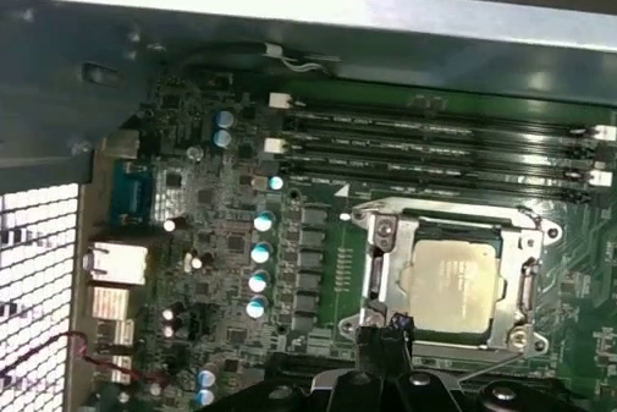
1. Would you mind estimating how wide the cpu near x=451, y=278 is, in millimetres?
45mm
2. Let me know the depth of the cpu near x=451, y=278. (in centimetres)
22.9cm
